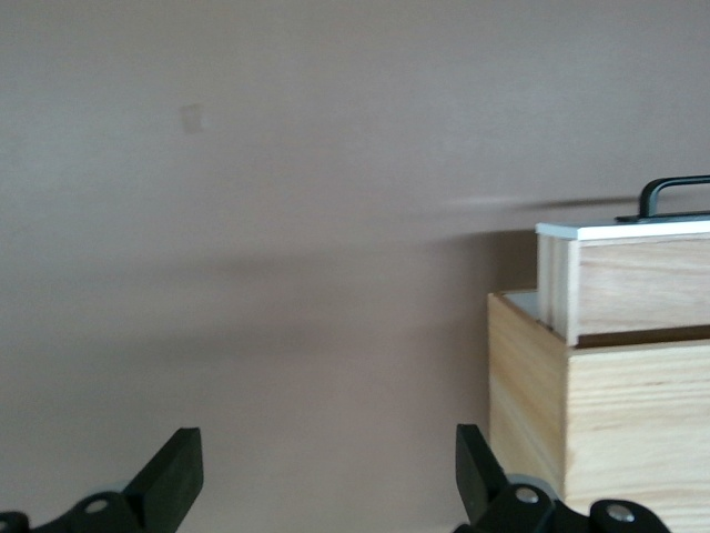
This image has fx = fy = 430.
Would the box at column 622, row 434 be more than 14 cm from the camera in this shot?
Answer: yes
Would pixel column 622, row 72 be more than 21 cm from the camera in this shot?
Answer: yes
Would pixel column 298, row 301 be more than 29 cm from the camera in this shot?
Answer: yes
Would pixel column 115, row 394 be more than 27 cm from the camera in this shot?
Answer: yes
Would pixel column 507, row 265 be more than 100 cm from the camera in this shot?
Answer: no
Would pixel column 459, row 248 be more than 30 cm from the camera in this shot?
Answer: yes
